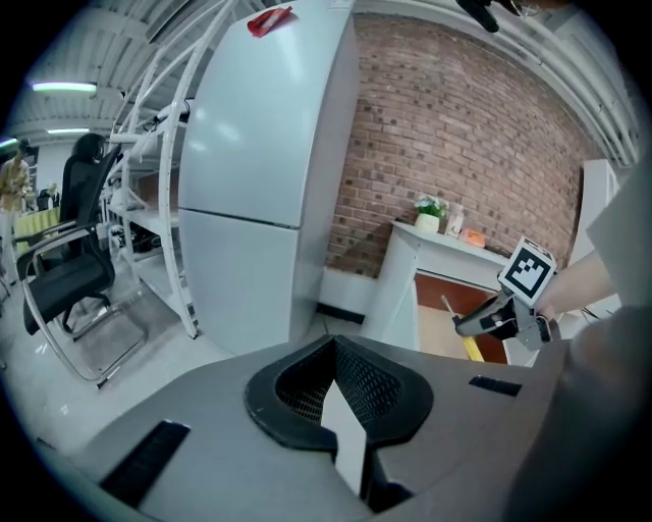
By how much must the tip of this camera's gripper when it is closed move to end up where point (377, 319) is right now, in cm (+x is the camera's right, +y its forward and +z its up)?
(19.4, 50.5, -20.5)

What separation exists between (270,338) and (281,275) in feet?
0.932

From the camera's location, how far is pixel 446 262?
0.334 meters

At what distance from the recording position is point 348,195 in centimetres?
87.5

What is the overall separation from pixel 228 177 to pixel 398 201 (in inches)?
32.57

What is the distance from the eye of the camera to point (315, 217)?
48.2 cm

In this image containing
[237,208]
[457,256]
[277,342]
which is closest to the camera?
[457,256]

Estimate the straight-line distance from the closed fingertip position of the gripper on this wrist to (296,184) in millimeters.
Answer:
322

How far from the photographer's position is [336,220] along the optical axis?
939 mm

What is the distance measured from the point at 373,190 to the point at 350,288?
63.2 centimetres

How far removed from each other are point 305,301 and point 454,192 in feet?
3.319

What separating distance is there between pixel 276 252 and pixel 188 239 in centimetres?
39.2

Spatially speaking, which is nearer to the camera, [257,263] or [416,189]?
[257,263]

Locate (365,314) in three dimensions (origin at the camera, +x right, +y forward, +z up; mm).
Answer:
(247, 1029, -389)

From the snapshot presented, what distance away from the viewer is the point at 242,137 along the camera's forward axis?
312mm

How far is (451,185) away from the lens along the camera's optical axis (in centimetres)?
70.8

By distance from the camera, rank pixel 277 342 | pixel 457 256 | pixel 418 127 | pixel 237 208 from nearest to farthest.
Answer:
pixel 457 256, pixel 237 208, pixel 277 342, pixel 418 127

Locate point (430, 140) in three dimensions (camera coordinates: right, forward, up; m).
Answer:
(0.575, 0.661, 0.680)

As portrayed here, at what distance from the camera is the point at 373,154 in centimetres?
77.0

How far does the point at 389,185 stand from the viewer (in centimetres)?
80.3

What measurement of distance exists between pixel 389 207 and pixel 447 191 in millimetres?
367

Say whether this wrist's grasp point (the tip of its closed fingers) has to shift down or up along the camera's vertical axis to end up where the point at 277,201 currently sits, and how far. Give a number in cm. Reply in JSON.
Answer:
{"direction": "up", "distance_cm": 19.1}

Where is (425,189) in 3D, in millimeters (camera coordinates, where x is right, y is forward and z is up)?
(546, 759, 400)

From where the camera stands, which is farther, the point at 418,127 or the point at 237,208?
the point at 418,127

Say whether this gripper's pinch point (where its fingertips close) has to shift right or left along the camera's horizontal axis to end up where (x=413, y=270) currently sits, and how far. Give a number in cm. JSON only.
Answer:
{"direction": "right", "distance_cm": 20.6}

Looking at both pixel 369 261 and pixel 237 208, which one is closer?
pixel 237 208

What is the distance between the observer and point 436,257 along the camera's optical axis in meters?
0.339
